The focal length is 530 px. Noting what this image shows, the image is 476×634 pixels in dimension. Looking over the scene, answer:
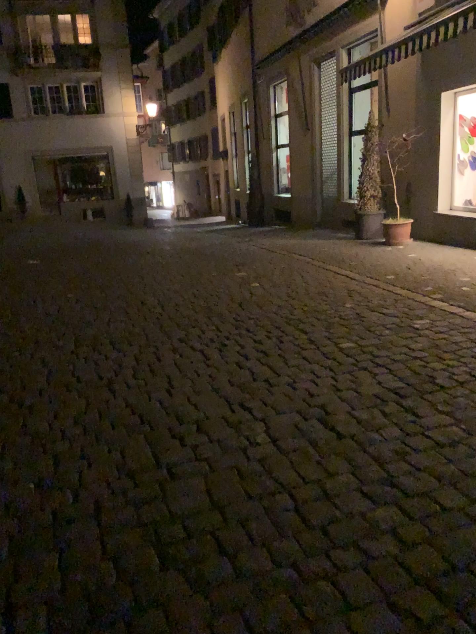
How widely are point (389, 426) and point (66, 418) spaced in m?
1.77

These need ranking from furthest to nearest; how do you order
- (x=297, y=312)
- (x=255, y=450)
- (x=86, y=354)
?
(x=297, y=312) > (x=86, y=354) > (x=255, y=450)

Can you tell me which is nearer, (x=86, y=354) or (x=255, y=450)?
(x=255, y=450)

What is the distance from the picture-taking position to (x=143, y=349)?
409 centimetres

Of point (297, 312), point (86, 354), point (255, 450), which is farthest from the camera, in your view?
point (297, 312)

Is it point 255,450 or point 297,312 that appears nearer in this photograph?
point 255,450

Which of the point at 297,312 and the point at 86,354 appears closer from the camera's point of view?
the point at 86,354

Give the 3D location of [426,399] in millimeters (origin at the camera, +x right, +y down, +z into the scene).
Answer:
(1074, 504, 2992)

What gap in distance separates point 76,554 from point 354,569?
3.17ft

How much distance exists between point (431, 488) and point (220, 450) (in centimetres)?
97

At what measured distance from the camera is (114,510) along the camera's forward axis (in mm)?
2139

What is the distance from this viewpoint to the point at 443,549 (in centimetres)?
182

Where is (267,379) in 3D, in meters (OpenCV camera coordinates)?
(0.20, 0.44, 3.40)

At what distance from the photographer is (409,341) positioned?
3996 mm

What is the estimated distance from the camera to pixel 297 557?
1.82 meters

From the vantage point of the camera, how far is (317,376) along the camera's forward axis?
3410 mm

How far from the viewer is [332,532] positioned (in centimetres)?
192

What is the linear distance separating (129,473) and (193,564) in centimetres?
71

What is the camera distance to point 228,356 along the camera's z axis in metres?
3.84

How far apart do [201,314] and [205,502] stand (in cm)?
290

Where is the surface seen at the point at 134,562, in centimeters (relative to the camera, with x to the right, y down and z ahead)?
(-36, 88, 184)

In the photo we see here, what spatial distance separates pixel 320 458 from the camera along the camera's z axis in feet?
8.02

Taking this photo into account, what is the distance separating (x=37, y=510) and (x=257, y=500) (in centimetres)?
90
